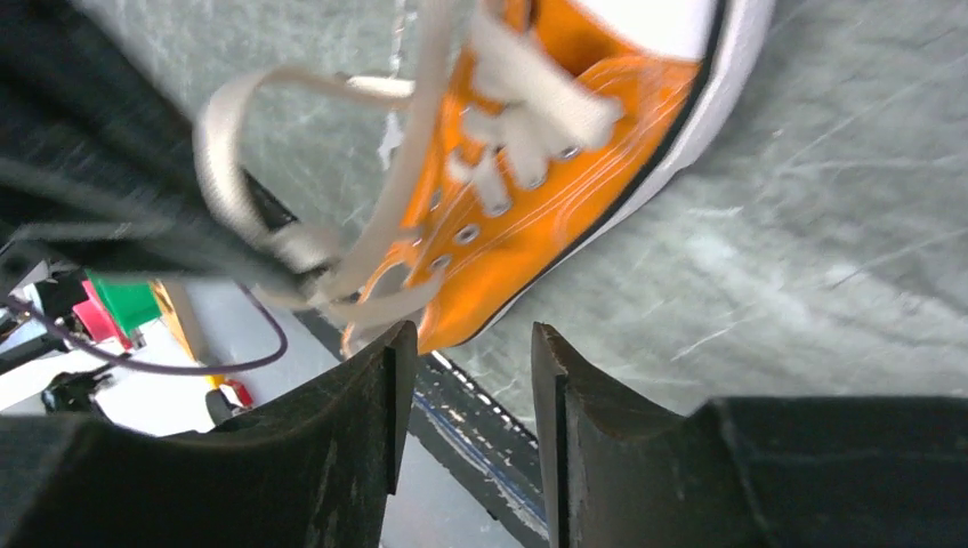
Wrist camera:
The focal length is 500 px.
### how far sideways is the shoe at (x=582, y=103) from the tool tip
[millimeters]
29 millimetres to the right.

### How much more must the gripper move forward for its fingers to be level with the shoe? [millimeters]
Roughly 37 millimetres.

